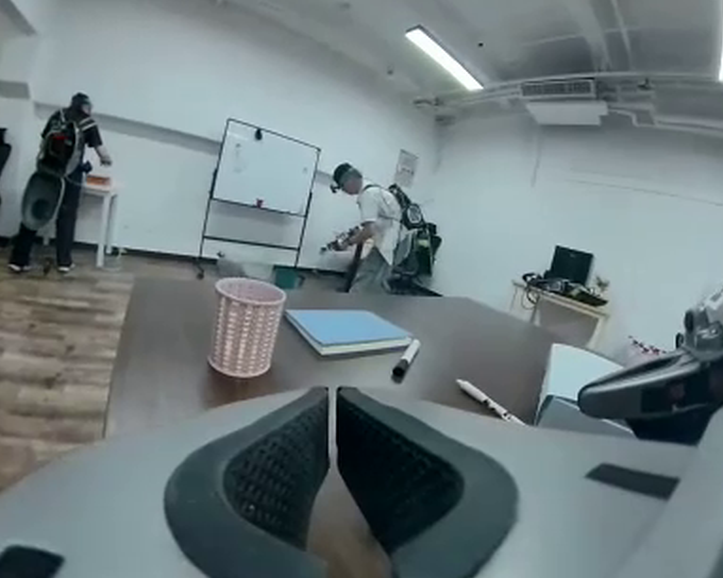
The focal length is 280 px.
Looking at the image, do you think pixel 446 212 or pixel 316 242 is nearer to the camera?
pixel 316 242

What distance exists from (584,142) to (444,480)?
14.396ft

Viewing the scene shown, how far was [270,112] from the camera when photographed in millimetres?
2792

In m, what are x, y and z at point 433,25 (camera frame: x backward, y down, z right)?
(-2.376, -2.903, 0.901)

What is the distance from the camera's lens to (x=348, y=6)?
7.332 ft

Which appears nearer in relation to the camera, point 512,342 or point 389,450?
point 389,450

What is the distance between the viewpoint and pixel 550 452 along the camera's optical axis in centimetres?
5.6

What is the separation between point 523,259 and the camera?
3537 mm

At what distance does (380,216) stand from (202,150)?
2.086 metres

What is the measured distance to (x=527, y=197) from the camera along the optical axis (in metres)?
3.491

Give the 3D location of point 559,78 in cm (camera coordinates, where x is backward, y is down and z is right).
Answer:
(-225.3, -214.0, 220.5)

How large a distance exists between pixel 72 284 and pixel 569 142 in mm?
5489

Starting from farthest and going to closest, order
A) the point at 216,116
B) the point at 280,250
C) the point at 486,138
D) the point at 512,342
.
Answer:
the point at 486,138, the point at 280,250, the point at 216,116, the point at 512,342

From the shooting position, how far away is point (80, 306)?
1.393 m

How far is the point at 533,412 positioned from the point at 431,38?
300.4 centimetres

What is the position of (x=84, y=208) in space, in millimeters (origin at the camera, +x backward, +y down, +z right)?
(-1988, -715, -2751)

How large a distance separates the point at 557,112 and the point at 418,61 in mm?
1917

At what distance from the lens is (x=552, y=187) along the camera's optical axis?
3.236 meters

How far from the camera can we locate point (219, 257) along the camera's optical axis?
287.8cm

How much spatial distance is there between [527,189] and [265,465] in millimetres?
4329

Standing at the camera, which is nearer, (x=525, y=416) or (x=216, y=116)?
(x=525, y=416)

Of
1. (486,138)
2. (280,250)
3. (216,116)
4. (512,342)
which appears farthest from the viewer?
(486,138)

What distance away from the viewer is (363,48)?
2.852 meters
